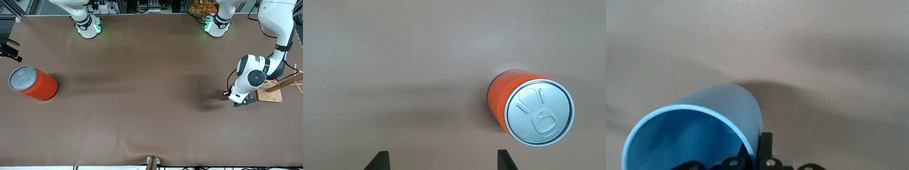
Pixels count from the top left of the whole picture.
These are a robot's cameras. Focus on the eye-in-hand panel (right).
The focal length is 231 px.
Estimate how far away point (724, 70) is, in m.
0.248
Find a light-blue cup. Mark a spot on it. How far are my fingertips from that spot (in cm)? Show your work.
Where the fingertips would meet: pixel (758, 155), depth ≈ 16.4 cm
Light-blue cup: pixel (694, 140), depth ≈ 18.9 cm
Forward = object depth - fingertip depth = 18.9 - 16.4 = 2.5 cm
Right of the fingertips ≈ -5.4 cm
Down from the fingertips ≈ -0.3 cm
Straight-line distance = √(forward² + right² + down²) = √(2.5² + (-5.4)² + (-0.3)²) = 6.0 cm
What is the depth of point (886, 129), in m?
0.232
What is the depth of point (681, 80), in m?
0.260
